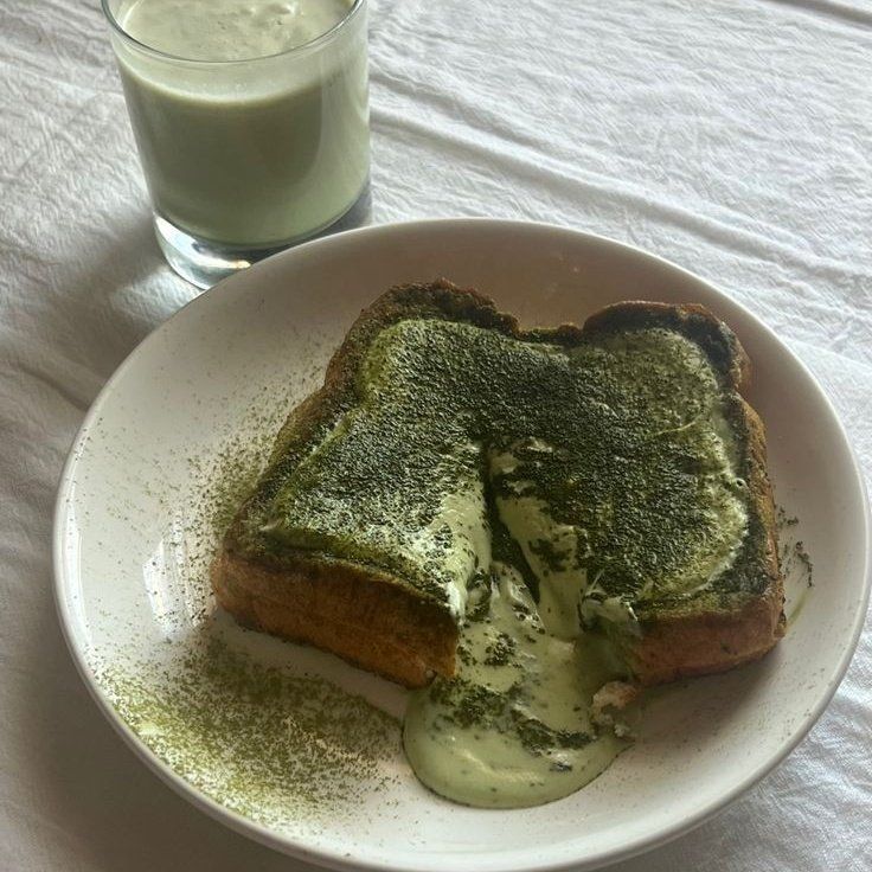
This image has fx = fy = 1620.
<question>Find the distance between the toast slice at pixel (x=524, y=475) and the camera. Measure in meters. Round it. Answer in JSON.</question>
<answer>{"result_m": 0.39}</answer>
